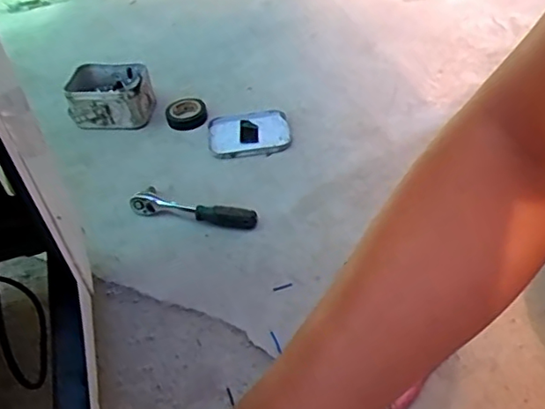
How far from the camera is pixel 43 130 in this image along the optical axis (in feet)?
2.520

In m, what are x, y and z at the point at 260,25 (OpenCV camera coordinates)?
(-0.021, -0.298, 0.949)

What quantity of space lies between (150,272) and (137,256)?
0.101 feet

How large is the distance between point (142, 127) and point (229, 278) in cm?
29.3

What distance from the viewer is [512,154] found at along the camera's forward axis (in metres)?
0.266

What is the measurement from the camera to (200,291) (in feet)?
1.928

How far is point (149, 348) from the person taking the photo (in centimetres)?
54.8

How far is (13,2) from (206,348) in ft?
2.720

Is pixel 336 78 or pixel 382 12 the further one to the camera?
pixel 382 12

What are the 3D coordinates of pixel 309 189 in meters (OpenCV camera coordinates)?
(0.044, -0.017, 0.684)

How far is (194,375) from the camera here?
0.525m

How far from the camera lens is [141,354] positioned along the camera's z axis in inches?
21.38

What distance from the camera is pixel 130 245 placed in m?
0.639

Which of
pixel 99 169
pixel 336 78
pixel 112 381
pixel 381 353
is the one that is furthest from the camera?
pixel 336 78

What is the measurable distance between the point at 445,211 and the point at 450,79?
23.57 inches

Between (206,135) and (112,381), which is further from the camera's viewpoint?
(206,135)

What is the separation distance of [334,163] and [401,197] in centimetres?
41.7

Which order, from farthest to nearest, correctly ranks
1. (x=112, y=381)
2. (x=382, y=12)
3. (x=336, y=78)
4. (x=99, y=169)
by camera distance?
(x=382, y=12) > (x=336, y=78) > (x=99, y=169) > (x=112, y=381)

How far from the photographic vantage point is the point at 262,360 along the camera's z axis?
0.529m

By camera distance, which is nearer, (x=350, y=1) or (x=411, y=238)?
(x=411, y=238)

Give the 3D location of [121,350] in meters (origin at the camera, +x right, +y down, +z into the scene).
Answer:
(-0.145, 0.140, 0.548)

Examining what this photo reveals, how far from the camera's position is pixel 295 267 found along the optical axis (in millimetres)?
599

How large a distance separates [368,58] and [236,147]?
0.892 feet
